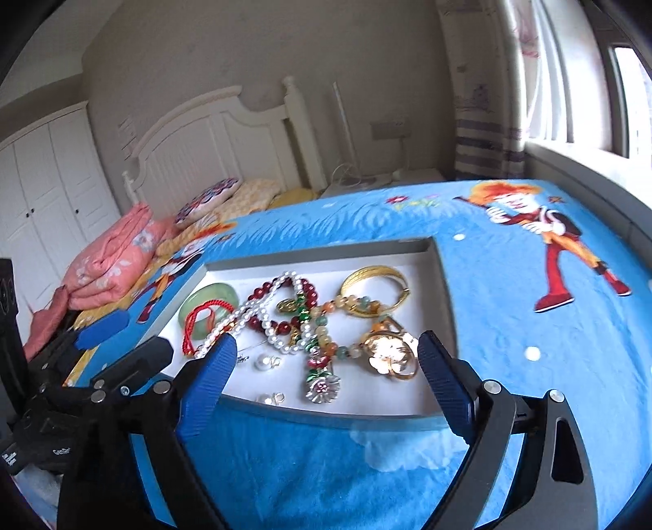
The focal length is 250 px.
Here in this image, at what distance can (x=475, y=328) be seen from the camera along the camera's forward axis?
0.17m

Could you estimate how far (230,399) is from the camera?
0.14 metres

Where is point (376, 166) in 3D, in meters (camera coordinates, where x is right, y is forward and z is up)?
(0.222, 1.068, 0.469)

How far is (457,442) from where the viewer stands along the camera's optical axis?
10.5cm

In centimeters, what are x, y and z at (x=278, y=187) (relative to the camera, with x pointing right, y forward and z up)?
(-24.1, 117.1, 40.1)

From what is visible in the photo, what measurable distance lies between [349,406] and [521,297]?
168 mm

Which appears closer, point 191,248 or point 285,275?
point 285,275

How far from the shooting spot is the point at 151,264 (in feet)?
3.31

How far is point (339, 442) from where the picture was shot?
0.13 m

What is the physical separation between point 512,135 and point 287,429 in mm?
690

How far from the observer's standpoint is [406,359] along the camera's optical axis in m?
0.16

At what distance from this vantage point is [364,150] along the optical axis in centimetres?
103.7

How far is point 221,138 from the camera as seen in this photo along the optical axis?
1.11m

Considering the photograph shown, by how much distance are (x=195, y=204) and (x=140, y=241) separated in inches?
14.15

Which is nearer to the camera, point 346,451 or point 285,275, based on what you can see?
point 346,451

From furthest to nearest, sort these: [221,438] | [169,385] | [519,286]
[519,286] → [221,438] → [169,385]

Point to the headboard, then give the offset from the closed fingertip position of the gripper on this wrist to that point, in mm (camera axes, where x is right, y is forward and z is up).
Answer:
[212,143], offset (-622, 999, 717)

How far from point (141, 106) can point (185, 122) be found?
550 millimetres
